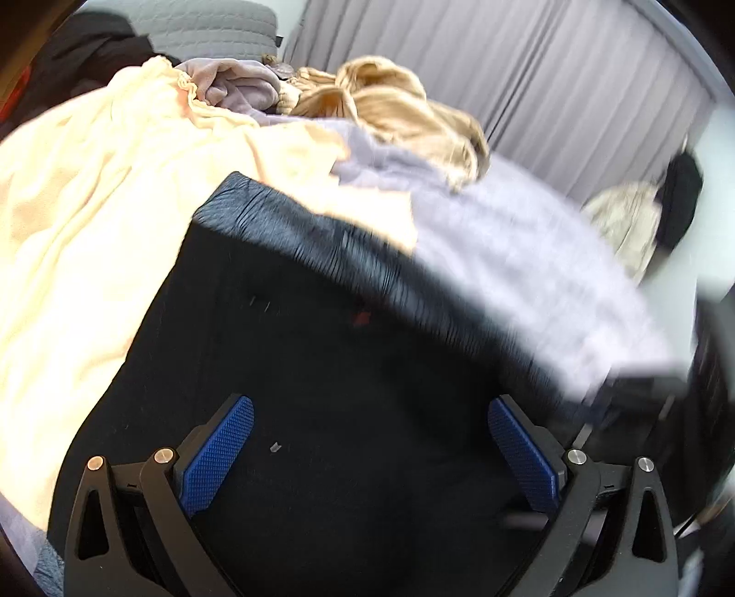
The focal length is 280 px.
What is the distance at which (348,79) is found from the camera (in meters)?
0.526

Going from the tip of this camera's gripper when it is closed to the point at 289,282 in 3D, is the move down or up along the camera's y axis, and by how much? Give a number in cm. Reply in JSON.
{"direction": "up", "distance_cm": 5.6}

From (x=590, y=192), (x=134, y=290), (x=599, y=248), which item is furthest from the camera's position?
(x=590, y=192)

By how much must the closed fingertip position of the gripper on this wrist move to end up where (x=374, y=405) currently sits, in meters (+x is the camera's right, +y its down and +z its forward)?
(0.004, 0.023, 0.041)

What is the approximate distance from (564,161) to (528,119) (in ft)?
1.148

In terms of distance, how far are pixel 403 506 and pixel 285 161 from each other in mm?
353

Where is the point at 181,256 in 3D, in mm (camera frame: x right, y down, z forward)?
(-148, -45, 188)

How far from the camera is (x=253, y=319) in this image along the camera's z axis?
17.5cm

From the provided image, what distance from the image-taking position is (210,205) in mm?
180

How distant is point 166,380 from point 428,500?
17.3cm

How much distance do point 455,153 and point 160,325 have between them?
0.751 metres

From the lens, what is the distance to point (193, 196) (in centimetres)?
23.6

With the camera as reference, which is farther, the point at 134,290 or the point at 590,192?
the point at 590,192

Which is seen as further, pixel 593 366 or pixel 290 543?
pixel 593 366

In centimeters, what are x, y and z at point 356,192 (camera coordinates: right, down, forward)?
(-1.5, -16.5, 36.5)

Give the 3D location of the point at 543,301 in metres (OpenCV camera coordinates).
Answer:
(0.238, -0.015, 0.333)

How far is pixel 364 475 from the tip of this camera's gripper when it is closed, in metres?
0.059

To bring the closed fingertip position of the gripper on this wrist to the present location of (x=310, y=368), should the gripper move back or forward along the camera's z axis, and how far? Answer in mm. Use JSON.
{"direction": "forward", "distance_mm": 41}

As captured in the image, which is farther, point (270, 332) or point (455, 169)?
point (455, 169)

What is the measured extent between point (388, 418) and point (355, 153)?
432 millimetres

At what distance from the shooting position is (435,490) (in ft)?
0.482

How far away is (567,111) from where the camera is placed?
1.037m

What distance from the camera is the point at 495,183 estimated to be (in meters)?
0.749

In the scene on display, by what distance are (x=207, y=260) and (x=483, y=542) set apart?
27.5cm

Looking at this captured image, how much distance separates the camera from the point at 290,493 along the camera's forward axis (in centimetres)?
12.5

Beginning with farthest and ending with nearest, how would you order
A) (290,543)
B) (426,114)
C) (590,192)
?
(590,192) → (426,114) → (290,543)

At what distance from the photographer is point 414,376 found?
0.614 ft
